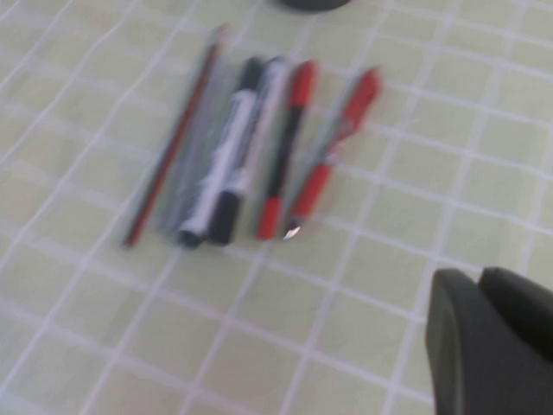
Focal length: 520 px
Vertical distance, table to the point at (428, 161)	0 cm
